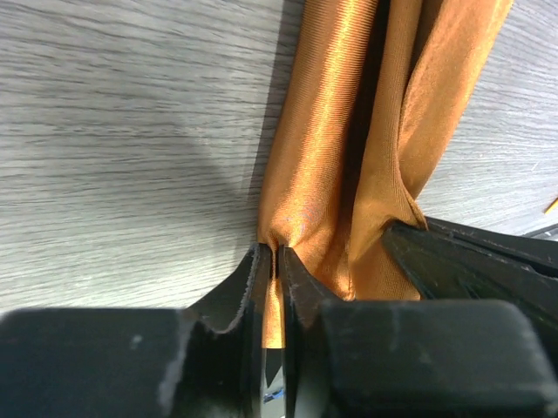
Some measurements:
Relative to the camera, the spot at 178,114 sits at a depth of 10.6 centimeters.
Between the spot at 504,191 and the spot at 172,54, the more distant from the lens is the spot at 504,191.
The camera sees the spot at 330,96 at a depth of 11.4 centimeters.
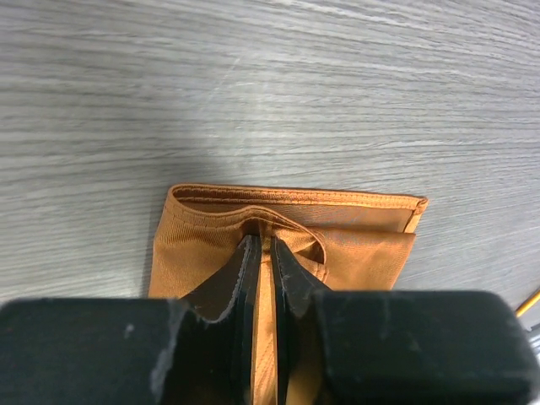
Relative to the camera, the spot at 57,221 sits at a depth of 11.3 centimeters.
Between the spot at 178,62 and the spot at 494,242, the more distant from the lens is the spot at 494,242.
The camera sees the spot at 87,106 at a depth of 10.0 centimeters.
